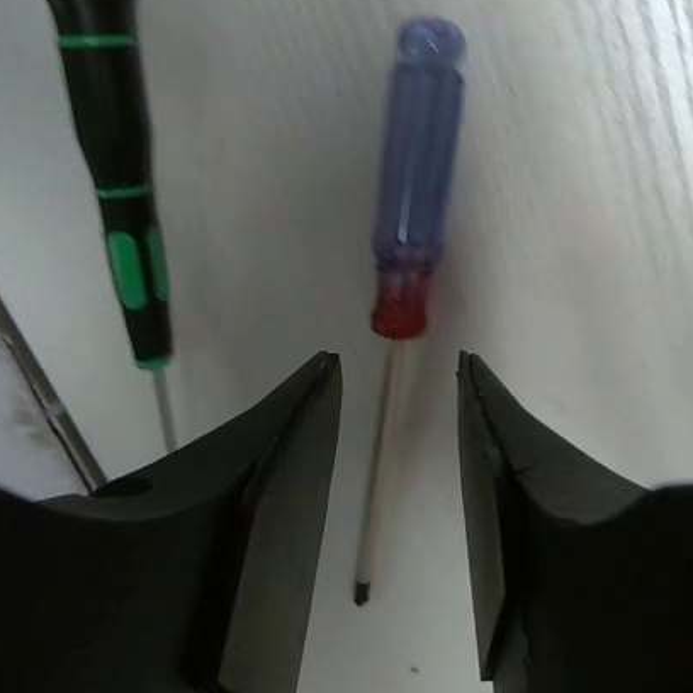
<question>Which direction, left or right, would the purple-handled screwdriver @ [427, 82] need to go to end up on the other side of the black-and-green screwdriver @ [90, 7] as seen by the camera? Format: JSON</question>
<answer>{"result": "left"}</answer>
<question>If a line-scan sensor read this frame column by column starting from the right edge, which would it capture first, the black-and-green screwdriver @ [90, 7] or the purple-handled screwdriver @ [427, 82]? Format: JSON</question>
<answer>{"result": "the purple-handled screwdriver"}</answer>
